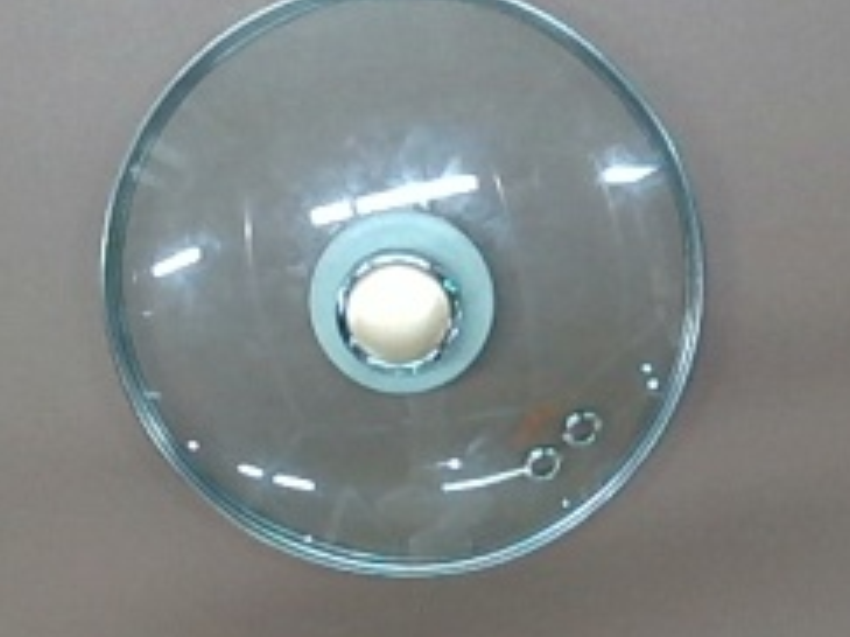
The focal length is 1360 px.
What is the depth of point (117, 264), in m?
0.535
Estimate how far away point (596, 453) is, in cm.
55.6
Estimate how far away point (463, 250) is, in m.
0.520
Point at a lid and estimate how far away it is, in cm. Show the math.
Location: (407, 267)
Edge pixels: (106, 276), (701, 276)
Size in the image = 701 - 106 = 595 px
Real size: about 23.6 cm
Depth = focal length * real size / size in the image = 1360 * 23.6 / 595 = 53.9 cm
